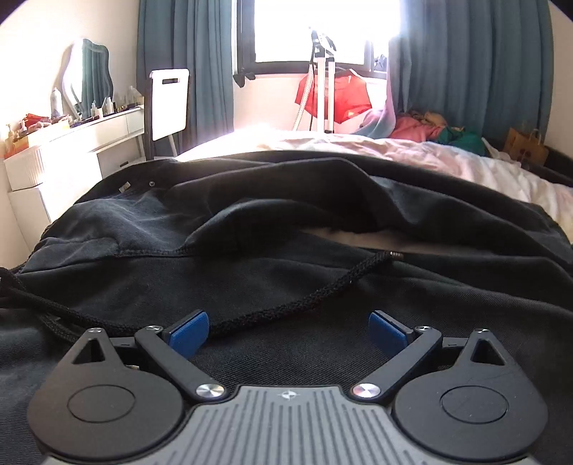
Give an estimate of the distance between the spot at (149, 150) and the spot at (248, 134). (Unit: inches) It comes to 32.2 inches.
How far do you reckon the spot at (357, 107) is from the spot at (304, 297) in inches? ~53.2 inches
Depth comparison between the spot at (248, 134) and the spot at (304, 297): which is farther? Probably the spot at (248, 134).
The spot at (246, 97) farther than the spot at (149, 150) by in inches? The spot at (246, 97) sits 18.0 inches further back.
